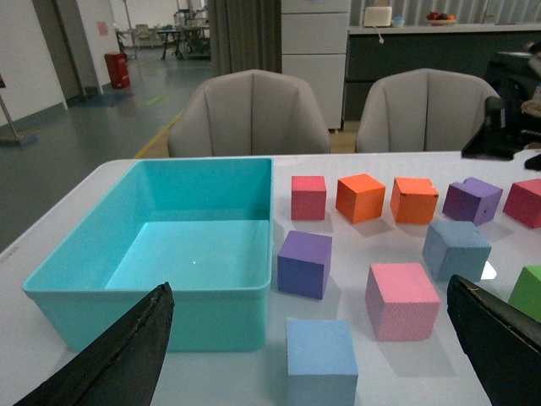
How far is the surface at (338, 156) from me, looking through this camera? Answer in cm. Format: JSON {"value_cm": 87.9}
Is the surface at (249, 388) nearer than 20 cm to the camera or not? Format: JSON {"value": false}
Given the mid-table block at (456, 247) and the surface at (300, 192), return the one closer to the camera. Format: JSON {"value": "mid-table block at (456, 247)"}
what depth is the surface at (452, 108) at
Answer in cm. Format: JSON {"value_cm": 102.6}
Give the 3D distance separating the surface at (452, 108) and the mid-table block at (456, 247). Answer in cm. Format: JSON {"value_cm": 77.1}
